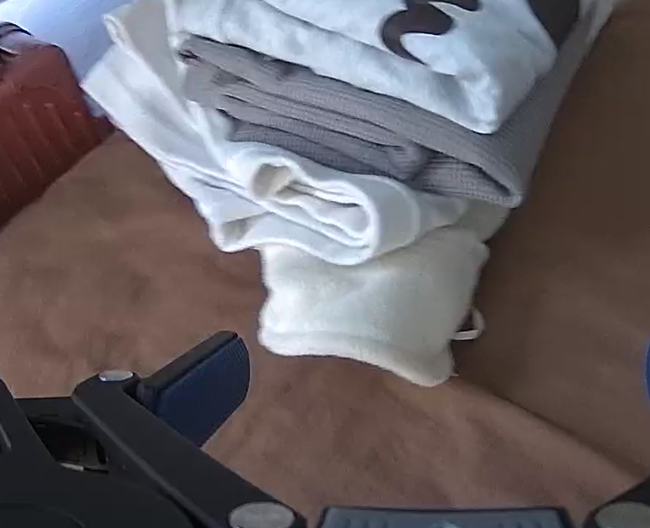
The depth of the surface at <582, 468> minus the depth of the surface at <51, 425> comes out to 0.158 m.
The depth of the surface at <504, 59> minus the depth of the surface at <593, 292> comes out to -0.068 m.
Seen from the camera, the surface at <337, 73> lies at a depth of 0.283 m.
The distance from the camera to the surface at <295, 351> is 0.277 m.
